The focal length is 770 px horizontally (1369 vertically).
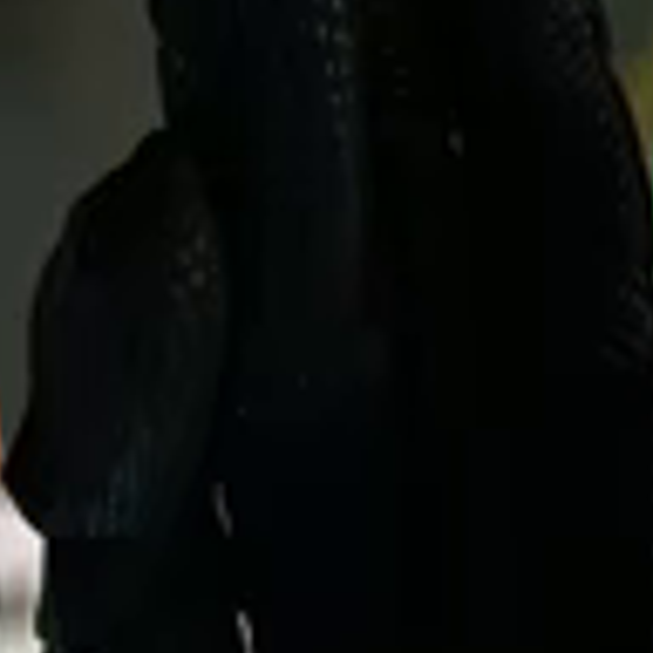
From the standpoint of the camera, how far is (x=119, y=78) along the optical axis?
0.15 metres

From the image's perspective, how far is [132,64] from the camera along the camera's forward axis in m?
0.15

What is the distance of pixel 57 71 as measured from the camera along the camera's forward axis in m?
0.14

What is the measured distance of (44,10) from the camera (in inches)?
5.25

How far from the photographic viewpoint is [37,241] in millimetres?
162

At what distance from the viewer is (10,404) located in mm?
183
